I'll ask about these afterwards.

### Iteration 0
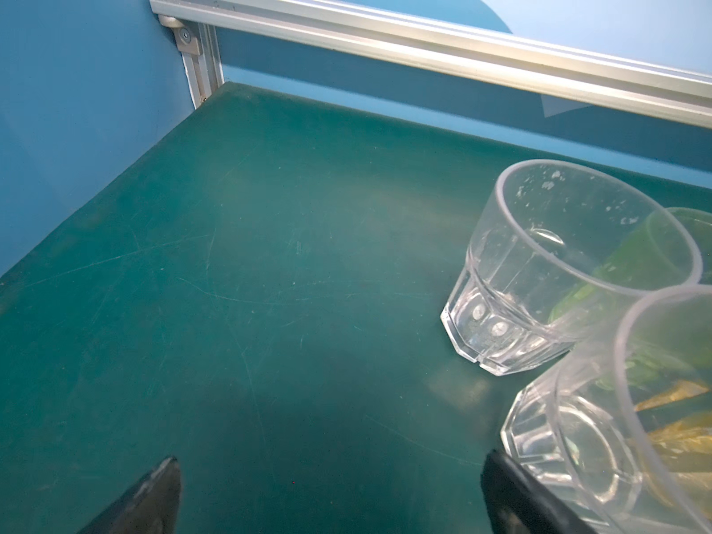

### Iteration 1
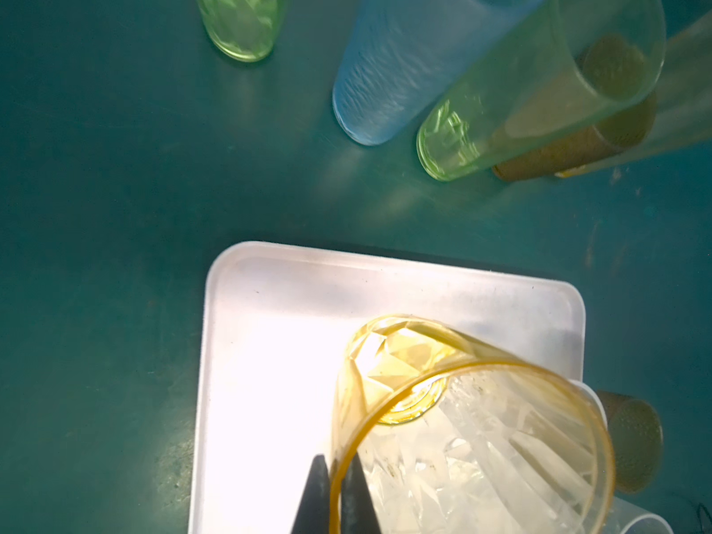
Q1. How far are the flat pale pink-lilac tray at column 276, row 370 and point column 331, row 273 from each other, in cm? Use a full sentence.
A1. The vector from the flat pale pink-lilac tray at column 276, row 370 to point column 331, row 273 has a length of 8.5 cm.

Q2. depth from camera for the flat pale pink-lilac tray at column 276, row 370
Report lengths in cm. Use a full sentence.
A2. The flat pale pink-lilac tray at column 276, row 370 has a depth from the camera of 22.7 cm.

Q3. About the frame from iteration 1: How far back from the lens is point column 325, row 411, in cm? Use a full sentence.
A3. The camera sees point column 325, row 411 at a depth of 23.8 cm.

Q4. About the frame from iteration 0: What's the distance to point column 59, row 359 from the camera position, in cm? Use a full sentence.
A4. The image puts point column 59, row 359 at a depth of 14.6 cm.

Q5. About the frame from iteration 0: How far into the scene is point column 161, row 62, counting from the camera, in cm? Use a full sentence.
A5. Judging by eye, point column 161, row 62 is 32.6 cm from the camera.

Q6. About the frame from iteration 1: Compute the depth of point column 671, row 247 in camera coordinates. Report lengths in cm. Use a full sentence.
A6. Relative to the camera, point column 671, row 247 sits at a depth of 42.2 cm.

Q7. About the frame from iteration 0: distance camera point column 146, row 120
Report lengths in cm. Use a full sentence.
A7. The depth of point column 146, row 120 is 31.1 cm.

